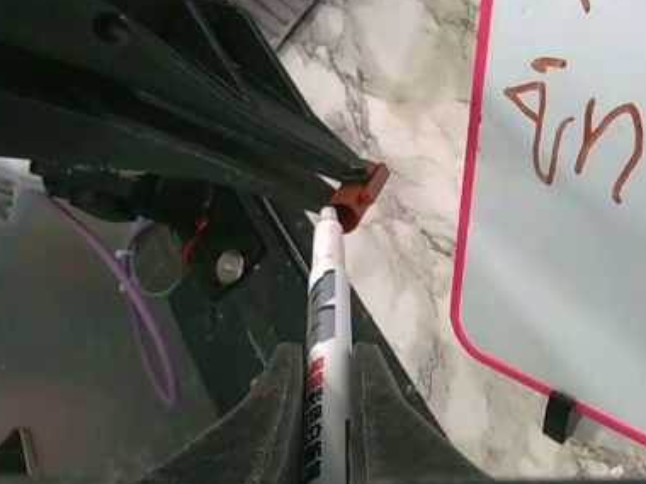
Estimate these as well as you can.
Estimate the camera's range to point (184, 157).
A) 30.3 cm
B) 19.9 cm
B
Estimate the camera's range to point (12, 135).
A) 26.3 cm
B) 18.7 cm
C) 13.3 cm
B
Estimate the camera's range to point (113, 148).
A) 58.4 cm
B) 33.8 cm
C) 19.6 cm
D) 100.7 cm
C
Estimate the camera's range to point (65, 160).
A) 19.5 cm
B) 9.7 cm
A
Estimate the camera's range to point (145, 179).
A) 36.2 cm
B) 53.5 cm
B
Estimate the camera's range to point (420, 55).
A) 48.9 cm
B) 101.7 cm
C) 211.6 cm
A
